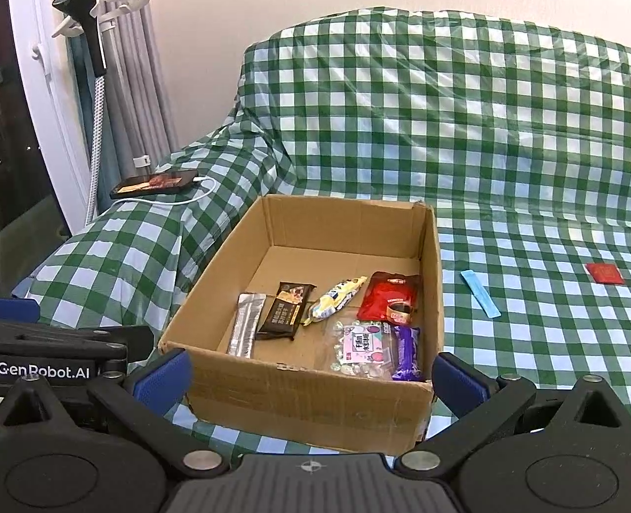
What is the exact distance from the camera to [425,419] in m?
0.323

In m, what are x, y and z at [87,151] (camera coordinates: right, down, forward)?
(-0.694, -0.324, 0.944)

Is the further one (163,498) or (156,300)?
(156,300)

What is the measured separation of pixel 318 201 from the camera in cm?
60.2

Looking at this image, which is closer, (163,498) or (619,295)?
(163,498)

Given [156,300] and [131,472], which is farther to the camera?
[156,300]

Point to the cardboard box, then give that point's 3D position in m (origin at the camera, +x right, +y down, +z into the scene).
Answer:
(316, 405), at (0.001, 0.144, 0.340)

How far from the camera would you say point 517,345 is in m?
0.467

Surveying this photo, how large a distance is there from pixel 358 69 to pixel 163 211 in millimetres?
514

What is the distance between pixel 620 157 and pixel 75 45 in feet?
4.704

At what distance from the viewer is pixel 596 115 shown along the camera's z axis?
1.977 ft

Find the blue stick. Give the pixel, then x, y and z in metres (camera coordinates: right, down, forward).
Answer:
[480, 292], at (0.272, 0.058, 0.565)

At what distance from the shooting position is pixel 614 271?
0.552 meters

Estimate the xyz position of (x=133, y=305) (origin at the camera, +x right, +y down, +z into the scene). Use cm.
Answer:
(-24.0, 6.4, 44.5)

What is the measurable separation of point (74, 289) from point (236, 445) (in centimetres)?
28.1

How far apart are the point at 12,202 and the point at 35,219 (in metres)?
0.123

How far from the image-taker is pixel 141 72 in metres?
0.958

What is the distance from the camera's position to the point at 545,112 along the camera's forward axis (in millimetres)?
648

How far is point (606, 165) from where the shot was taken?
63.1 cm
